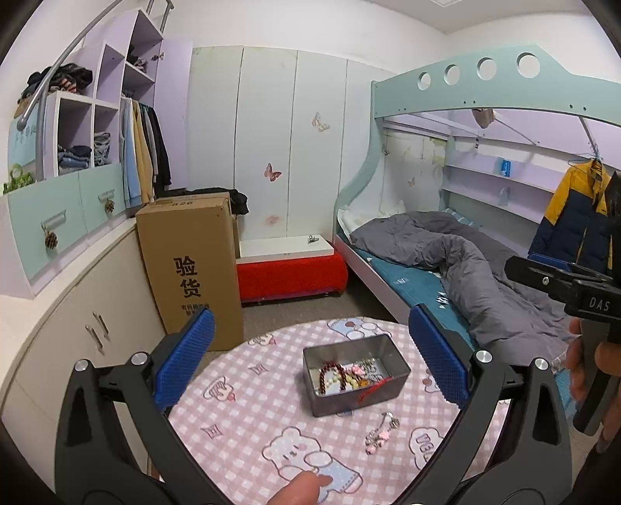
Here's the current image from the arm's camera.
Measured from the camera, the spot at pixel (268, 310) is 5 feet away.
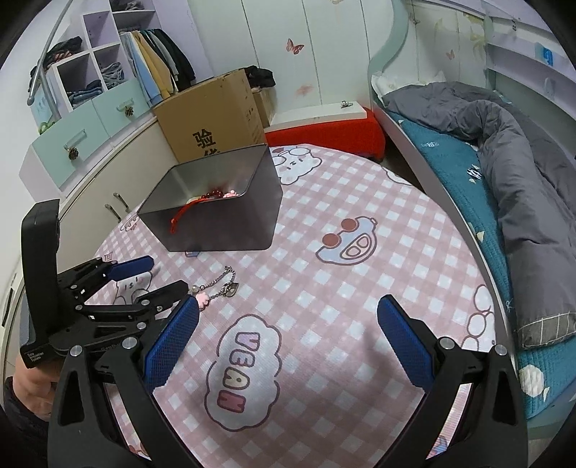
Measured from the camera, the spot at pixel (204, 193) is 1 foot away.
